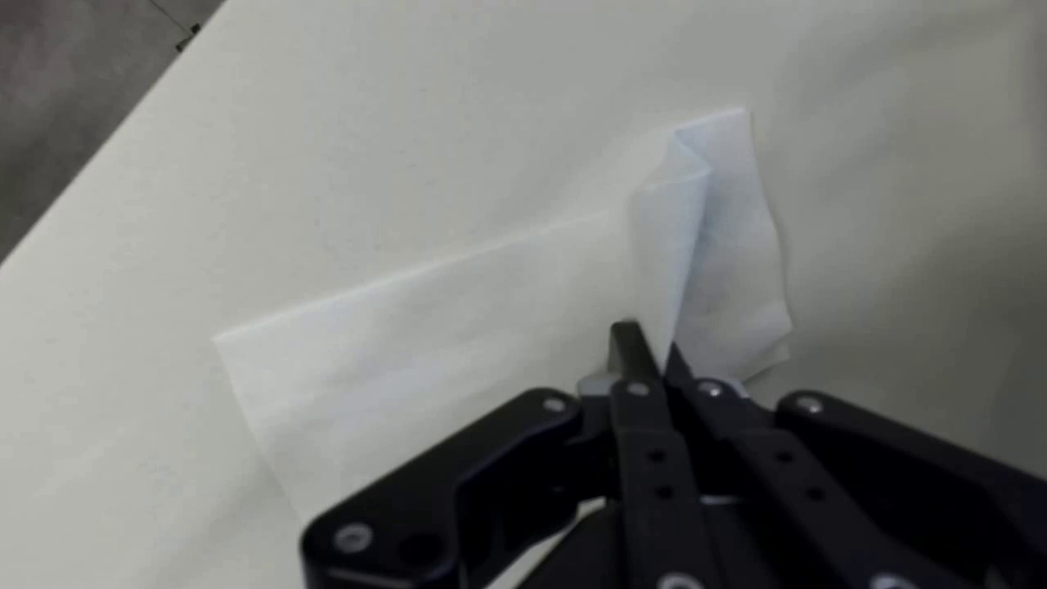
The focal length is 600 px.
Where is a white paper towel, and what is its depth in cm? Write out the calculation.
Pixel: (372, 369)
Endpoints: (264, 453), (773, 225)
Span in the image = sqrt((773 - 264)^2 + (453 - 225)^2) = 558 px
Real span ≈ 17.1 cm
Depth = focal length * real span / span in the image = 600 * 17.1 / 558 = 18.4 cm
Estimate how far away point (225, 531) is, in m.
0.19
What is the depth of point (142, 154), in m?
0.16
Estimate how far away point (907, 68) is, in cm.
18.0
